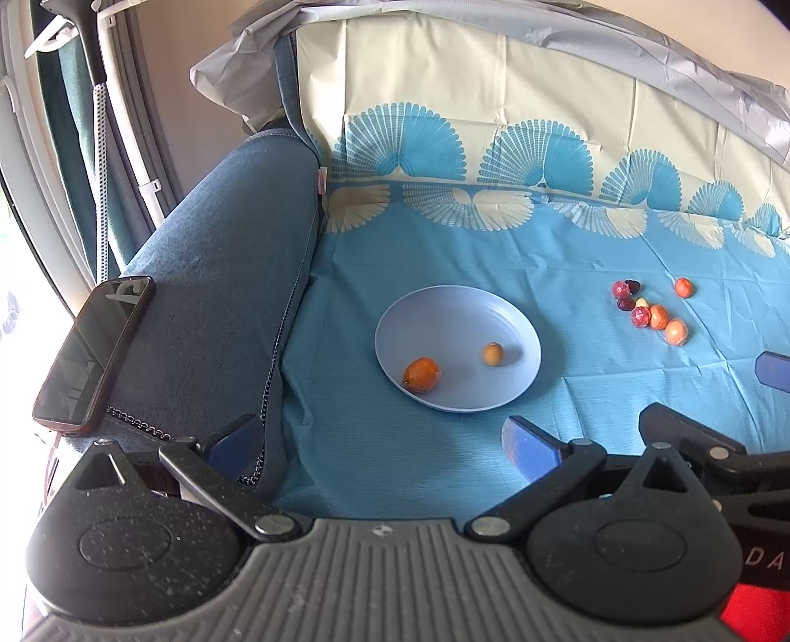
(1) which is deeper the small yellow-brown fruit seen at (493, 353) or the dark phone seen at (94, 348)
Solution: That would be the small yellow-brown fruit.
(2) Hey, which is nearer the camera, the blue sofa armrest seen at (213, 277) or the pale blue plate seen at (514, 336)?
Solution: I'd say the blue sofa armrest.
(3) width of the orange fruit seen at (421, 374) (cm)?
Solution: Close to 4.4 centimetres.
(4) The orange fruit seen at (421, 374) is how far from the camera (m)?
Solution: Roughly 0.390 metres.
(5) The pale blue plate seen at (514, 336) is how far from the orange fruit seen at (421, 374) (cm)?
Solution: Straight line: 14.3 centimetres.
